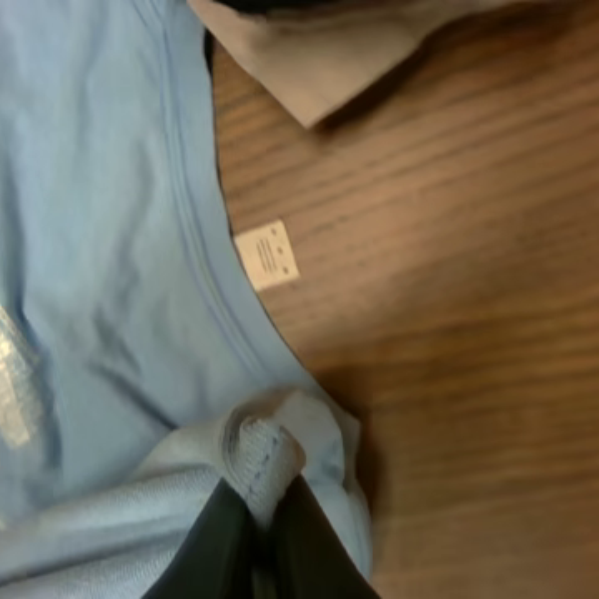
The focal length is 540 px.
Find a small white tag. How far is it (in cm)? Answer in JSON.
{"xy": [263, 248], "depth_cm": 23.9}
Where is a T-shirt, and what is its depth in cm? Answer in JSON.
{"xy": [2, 318], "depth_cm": 27.4}
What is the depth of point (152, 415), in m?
0.257
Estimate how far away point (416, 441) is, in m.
0.229
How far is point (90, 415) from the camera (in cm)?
26.6
